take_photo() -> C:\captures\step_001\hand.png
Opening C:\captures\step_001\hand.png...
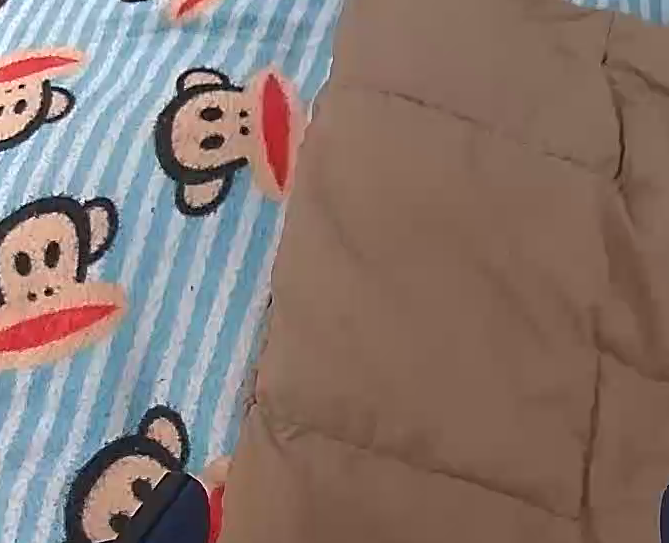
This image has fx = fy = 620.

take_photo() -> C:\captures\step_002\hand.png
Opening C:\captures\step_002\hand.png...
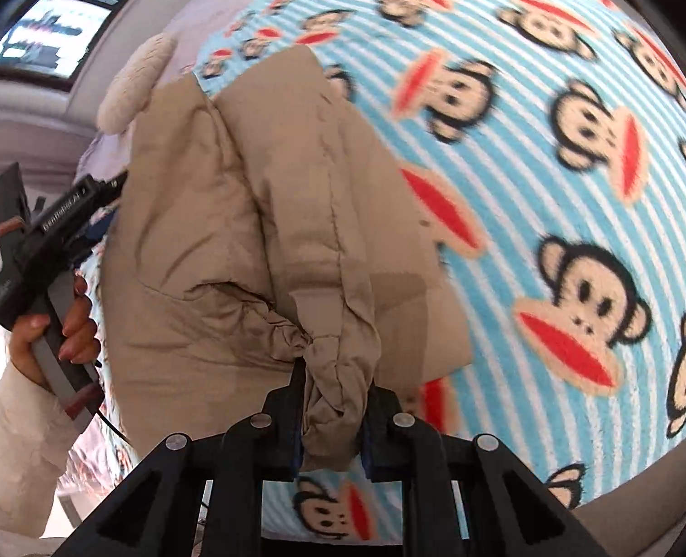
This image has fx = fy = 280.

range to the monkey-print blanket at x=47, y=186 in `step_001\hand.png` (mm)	260
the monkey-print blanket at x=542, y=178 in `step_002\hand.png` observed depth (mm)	130
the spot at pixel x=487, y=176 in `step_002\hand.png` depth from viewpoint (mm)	149
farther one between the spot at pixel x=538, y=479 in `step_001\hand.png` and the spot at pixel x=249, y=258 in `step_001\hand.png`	spot at pixel x=249, y=258 in `step_001\hand.png`
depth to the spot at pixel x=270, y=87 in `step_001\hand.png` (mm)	286
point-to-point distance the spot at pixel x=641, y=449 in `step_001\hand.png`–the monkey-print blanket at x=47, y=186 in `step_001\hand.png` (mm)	265
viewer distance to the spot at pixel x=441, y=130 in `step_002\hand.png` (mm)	165
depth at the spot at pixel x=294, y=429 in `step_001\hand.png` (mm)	180
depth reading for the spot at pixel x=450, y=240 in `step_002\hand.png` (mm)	157
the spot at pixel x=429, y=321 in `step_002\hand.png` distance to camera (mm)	148
